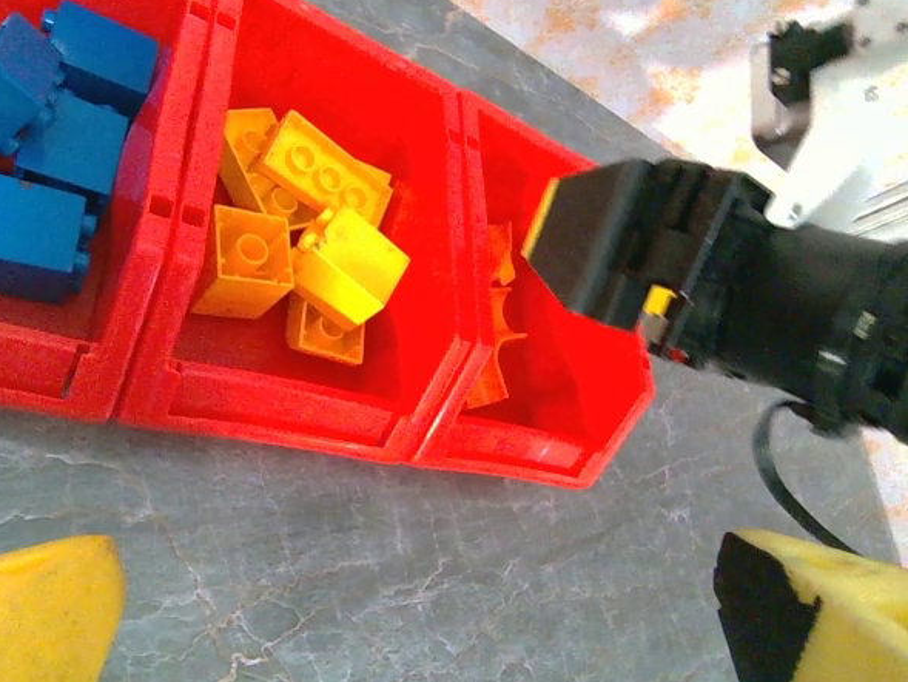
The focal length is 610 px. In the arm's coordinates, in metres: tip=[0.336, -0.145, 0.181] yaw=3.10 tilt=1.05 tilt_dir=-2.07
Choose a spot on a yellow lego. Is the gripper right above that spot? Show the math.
Yellow lego: at (248, 259)
Going straight down, the gripper lands at: (138, 598)
Gap right in the picture ~ 0.009 m
Gap up in the picture ~ 0.122 m
Picture right, in the arm's axes = (cos(yaw), sin(yaw)) = (cos(3.10), sin(3.10)) = (-0.999, 0.042)
Picture up, in the arm's axes = (-sin(yaw), cos(yaw)) = (-0.042, -0.999)
Move = gap right * picture right + gap up * picture up = 0.009 * (-0.999, 0.042) + 0.122 * (-0.042, -0.999) = (-0.014, -0.121) m
Goal = tip + move = (0.336, -0.145) + (-0.014, -0.121) = (0.322, -0.266) m
Length of the move = sqrt((-0.014)**2 + (-0.121)**2) = 0.122 m
Lined up (within 0.02 m)? 0.122 >= 0.02, so no
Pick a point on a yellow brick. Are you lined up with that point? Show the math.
Yellow brick: at (302, 161)
Going straight down, the gripper lands at: (138, 598)
Gap right in the picture ~ 0.030 m
Gap up in the picture ~ 0.187 m
Picture right, in the arm's axes = (cos(yaw), sin(yaw)) = (cos(3.10), sin(3.10)) = (-0.999, 0.042)
Picture up, in the arm's axes = (-sin(yaw), cos(yaw)) = (-0.042, -0.999)
Move = gap right * picture right + gap up * picture up = 0.030 * (-0.999, 0.042) + 0.187 * (-0.042, -0.999) = (-0.038, -0.186) m
Goal = tip + move = (0.336, -0.145) + (-0.038, -0.186) = (0.298, -0.331) m
Length of the move = sqrt((-0.038)**2 + (-0.186)**2) = 0.190 m
Lined up (within 0.02 m)? 0.190 >= 0.02, so no
